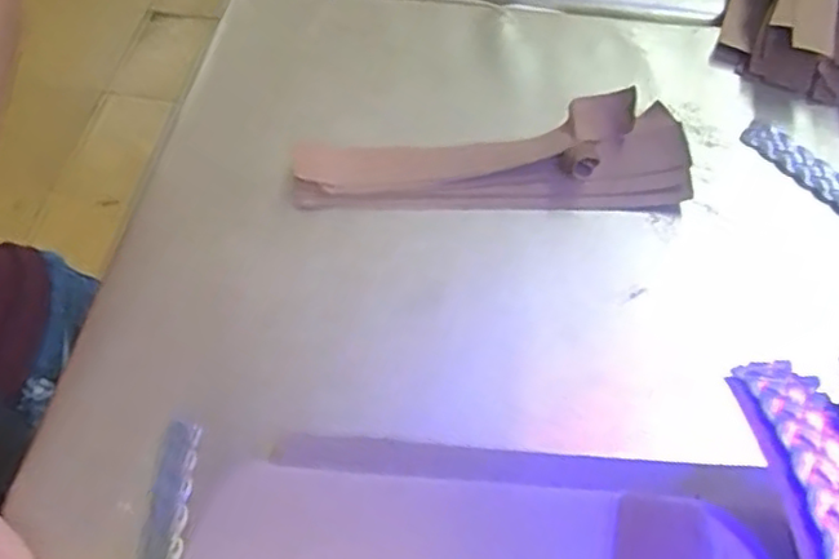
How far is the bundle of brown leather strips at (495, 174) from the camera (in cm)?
32.7
